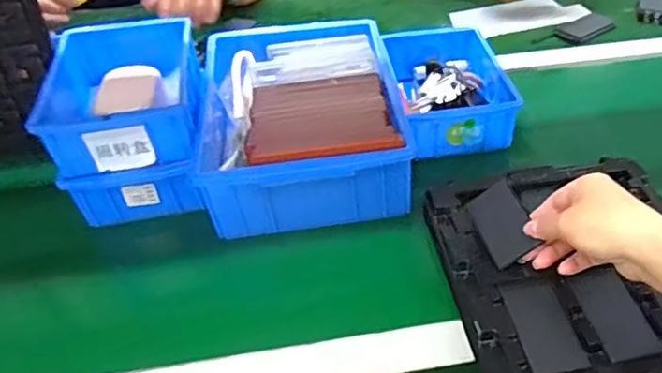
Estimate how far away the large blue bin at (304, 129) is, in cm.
64.5
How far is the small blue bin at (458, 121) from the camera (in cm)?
70.5
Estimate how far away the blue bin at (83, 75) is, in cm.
59.3
